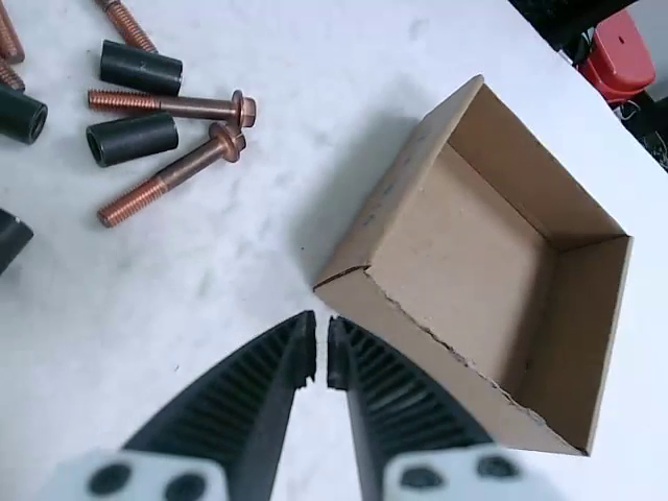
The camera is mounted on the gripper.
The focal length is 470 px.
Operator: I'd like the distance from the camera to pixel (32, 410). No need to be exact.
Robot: About 0.17 m from the camera.
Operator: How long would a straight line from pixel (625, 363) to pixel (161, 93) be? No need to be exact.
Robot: Roughly 0.38 m in a straight line.
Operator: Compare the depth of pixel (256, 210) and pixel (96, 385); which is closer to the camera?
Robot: That would be pixel (96, 385).
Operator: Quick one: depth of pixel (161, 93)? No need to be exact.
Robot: Looks like 0.21 m.
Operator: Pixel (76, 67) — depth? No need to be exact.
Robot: 0.20 m from the camera.
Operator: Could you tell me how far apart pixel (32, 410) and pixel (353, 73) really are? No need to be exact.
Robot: roughly 0.23 m
